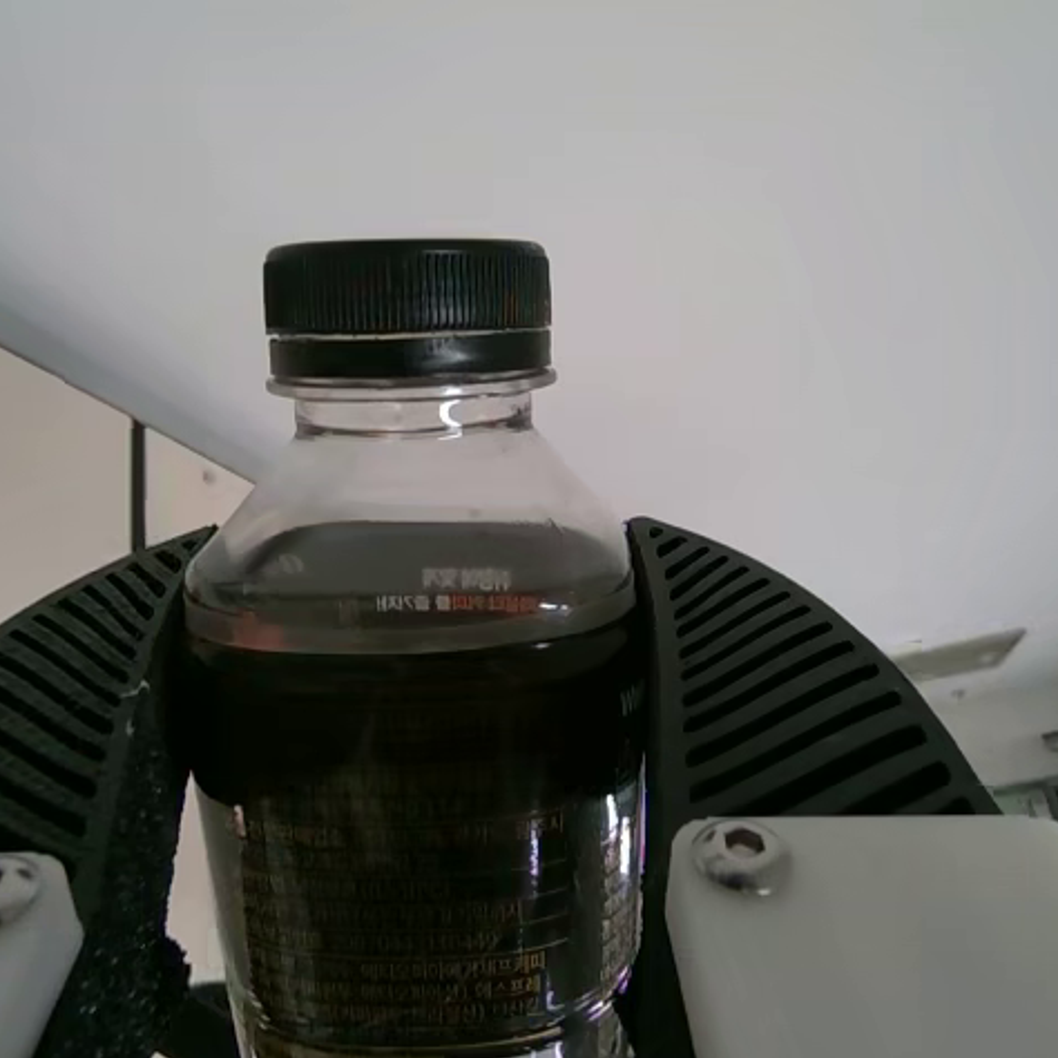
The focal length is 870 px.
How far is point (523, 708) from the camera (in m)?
0.095
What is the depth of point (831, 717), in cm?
8.6
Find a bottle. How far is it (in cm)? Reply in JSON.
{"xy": [411, 701], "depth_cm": 9.3}
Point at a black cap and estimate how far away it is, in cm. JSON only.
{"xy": [396, 306], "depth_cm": 10.1}
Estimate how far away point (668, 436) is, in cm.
80.0
